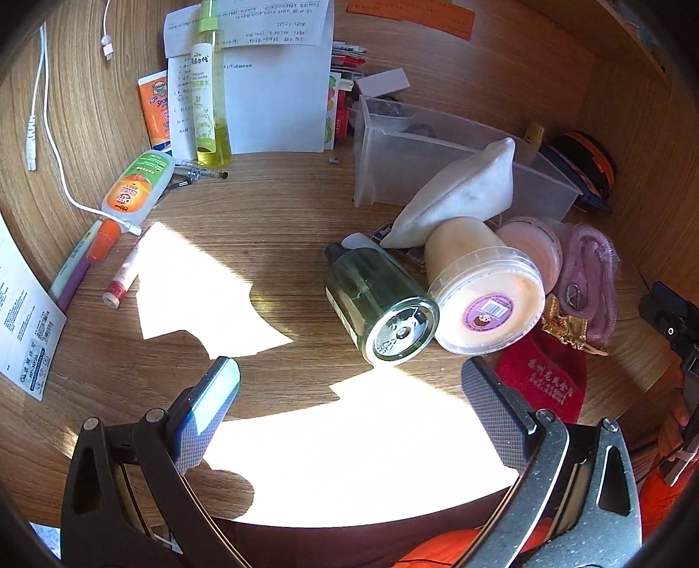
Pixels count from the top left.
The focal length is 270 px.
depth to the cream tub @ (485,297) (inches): 4.7
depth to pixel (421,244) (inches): 7.0
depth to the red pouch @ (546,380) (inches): 5.0
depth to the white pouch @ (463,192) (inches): 5.7
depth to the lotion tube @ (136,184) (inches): 7.4
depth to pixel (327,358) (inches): 5.5
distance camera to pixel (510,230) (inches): 6.1
